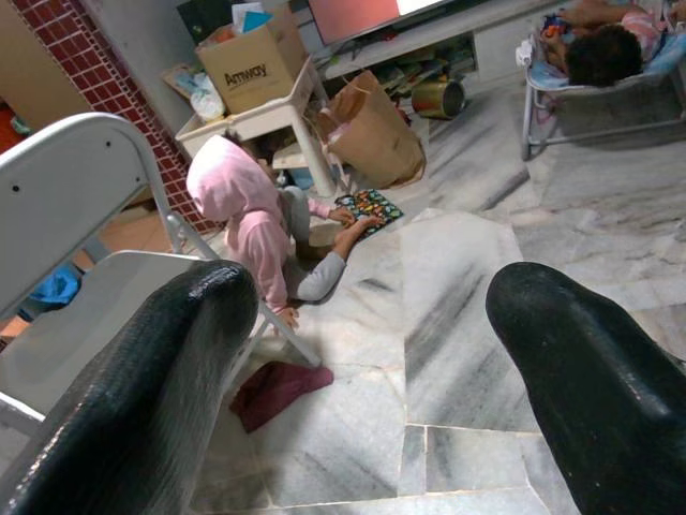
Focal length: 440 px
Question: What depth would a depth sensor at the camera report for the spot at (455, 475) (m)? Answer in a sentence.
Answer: The camera sees the spot at (455, 475) at a depth of 0.759 m.

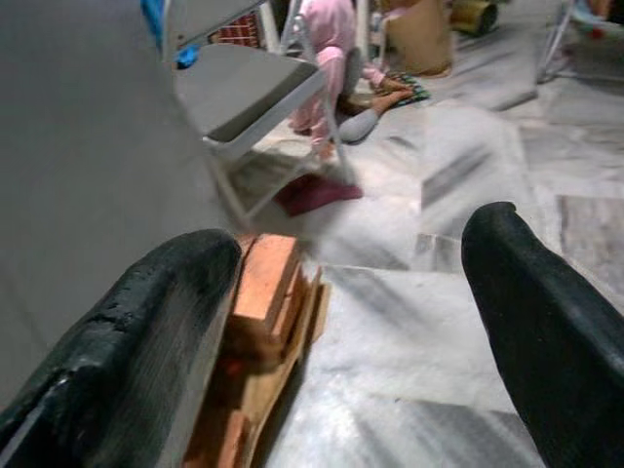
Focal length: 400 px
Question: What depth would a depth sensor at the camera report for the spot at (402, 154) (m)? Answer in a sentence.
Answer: The camera sees the spot at (402, 154) at a depth of 1.253 m.

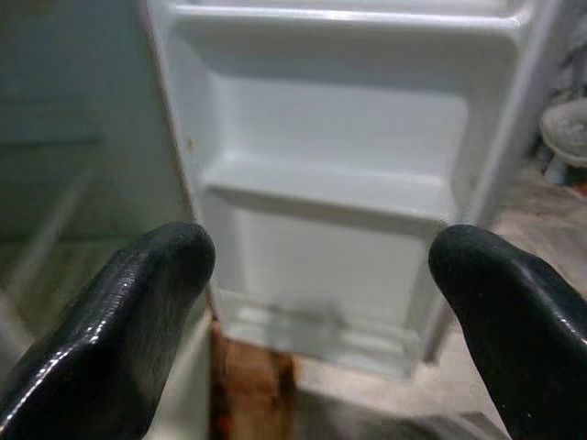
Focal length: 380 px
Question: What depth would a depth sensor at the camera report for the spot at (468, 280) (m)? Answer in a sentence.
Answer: The camera sees the spot at (468, 280) at a depth of 0.086 m.

